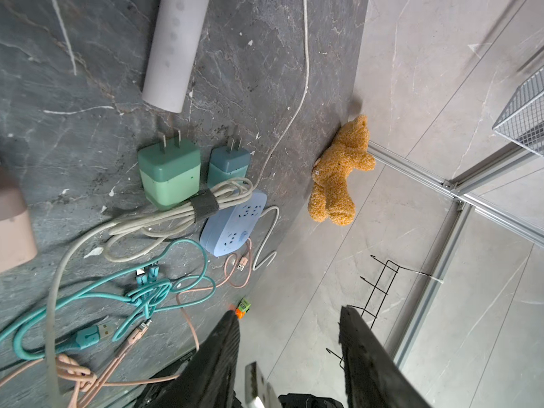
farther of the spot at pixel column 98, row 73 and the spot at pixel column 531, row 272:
The spot at pixel column 531, row 272
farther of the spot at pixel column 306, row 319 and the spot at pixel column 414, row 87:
The spot at pixel column 306, row 319
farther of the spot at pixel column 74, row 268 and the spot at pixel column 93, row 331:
The spot at pixel column 93, row 331
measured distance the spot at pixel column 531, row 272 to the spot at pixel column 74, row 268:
105 cm
